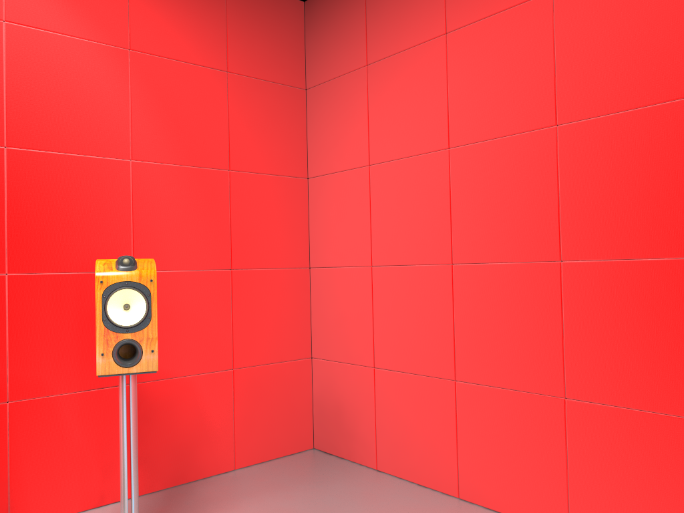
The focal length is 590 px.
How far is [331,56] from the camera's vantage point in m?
3.15

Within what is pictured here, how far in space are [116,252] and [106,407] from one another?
2.19ft

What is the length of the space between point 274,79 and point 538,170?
1586 millimetres

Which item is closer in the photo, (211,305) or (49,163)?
(49,163)

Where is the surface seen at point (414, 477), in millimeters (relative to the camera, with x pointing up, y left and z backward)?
(-1012, -332, -2715)

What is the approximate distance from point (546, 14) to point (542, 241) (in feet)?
2.78

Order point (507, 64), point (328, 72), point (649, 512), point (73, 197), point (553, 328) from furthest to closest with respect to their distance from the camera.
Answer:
point (328, 72) > point (73, 197) > point (507, 64) > point (553, 328) > point (649, 512)

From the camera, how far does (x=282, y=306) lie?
3172mm

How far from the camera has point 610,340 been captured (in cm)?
203

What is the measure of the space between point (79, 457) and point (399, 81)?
2.17m

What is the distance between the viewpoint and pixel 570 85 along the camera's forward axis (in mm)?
2138

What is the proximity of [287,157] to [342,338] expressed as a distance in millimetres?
1017

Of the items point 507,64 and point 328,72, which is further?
point 328,72

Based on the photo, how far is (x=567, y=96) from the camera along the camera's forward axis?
7.04 feet

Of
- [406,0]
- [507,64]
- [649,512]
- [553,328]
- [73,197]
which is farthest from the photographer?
[406,0]

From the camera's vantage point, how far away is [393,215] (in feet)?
9.23

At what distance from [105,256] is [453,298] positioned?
4.97 ft

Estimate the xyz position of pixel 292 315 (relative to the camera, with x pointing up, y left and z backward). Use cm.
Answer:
(-32, 27, -321)

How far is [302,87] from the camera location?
331 cm

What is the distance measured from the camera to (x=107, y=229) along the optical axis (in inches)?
102

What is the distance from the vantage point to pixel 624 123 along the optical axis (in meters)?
1.99

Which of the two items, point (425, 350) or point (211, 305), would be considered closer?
point (425, 350)

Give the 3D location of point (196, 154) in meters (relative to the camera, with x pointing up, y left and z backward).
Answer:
(0.49, 0.71, -2.87)
